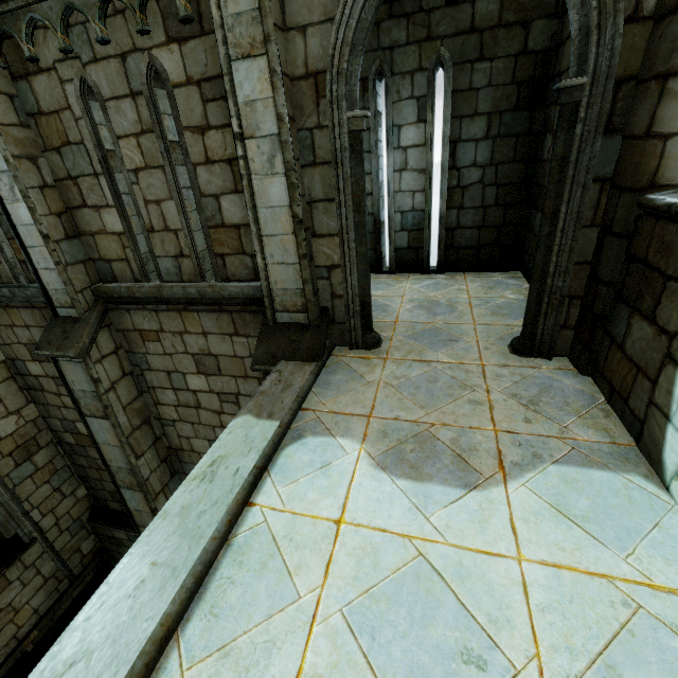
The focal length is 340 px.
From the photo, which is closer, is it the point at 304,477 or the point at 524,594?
the point at 524,594

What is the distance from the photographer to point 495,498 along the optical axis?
2.28 m

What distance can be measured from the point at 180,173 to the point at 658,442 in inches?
211

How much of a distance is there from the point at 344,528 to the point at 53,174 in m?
5.77

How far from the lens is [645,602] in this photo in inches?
66.9

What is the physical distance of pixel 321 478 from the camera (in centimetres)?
256

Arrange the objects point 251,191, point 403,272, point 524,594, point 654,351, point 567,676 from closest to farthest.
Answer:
point 567,676, point 524,594, point 654,351, point 251,191, point 403,272

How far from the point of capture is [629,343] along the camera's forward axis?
2.71 metres

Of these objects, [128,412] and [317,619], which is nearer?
[317,619]

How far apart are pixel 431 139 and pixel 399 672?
22.1ft

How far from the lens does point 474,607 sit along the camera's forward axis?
68.6 inches

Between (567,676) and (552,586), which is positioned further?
(552,586)

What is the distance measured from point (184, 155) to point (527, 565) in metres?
4.96

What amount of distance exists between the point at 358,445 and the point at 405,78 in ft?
19.5

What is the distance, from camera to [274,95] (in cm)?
311

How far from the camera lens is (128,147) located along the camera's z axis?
4.16 m

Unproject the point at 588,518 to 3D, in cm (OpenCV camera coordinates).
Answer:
(155, 111, 210)

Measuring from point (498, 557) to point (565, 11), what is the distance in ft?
21.8

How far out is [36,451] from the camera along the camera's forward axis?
7418 mm

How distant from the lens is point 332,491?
2.45 meters

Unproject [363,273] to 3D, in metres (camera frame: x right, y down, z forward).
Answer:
(0.29, -0.75, 3.92)

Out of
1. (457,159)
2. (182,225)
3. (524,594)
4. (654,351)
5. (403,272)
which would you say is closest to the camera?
(524,594)

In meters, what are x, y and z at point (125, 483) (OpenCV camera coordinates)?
(-4.01, 2.71, 6.36)
